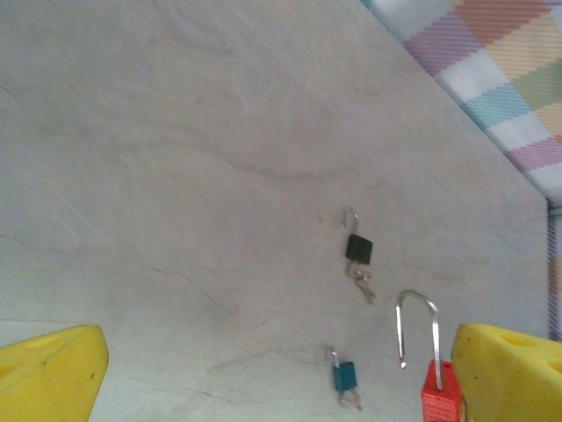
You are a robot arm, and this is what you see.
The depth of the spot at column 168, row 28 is thirty-three centimetres.
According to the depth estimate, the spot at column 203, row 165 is thirty-two centimetres from the camera.
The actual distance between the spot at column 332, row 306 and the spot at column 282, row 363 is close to eight centimetres.
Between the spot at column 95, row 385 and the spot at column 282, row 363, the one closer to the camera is the spot at column 95, row 385.
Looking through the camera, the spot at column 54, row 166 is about twenty-five centimetres away.
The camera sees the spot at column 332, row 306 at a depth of thirty-eight centimetres.
